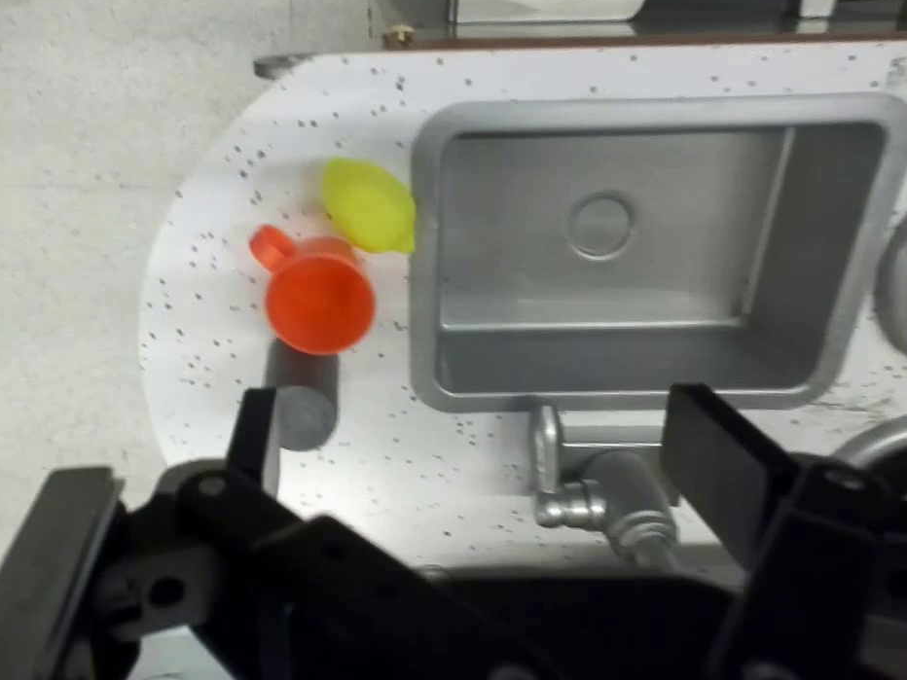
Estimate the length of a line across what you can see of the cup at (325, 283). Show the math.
True span ≈ 5.3 cm
Edges: (265, 298), (364, 274)
Span in the image = √((364 − 265)² + (298 − 274)²) = 102 px
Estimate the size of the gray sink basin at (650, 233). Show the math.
True span ≈ 24.7 cm
Edges: (412, 256), (877, 250)
Span in the image = √((877 − 412)² + (256 − 250)²) = 465 px
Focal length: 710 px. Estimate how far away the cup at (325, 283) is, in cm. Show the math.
Depth = focal length × true span / span in the image = 710 × 5.3 / 102 = 36.9 cm
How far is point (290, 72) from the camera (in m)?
0.352
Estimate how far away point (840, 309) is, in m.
0.397
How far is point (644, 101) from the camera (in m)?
0.351
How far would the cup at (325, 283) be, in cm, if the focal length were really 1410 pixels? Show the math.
Depth = focal length × true span / span in the image = 1410 × 5.3 / 102 = 73.3 cm
